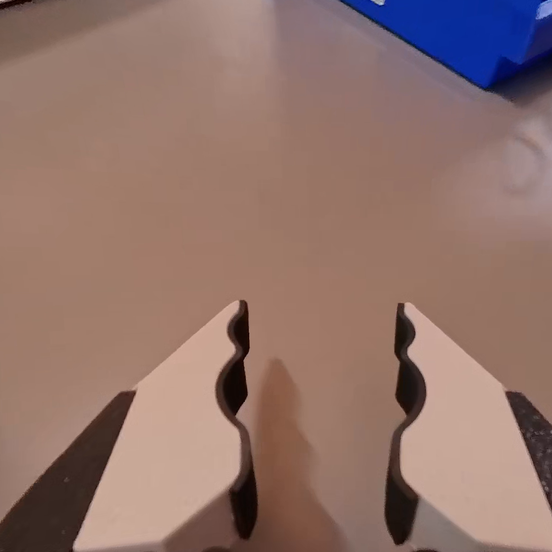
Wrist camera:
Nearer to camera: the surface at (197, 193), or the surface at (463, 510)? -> surface at (463, 510)
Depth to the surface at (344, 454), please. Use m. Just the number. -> 0.15
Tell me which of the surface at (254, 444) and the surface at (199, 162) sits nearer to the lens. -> surface at (254, 444)
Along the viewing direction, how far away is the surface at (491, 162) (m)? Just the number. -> 0.26
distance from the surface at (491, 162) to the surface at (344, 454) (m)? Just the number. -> 0.21
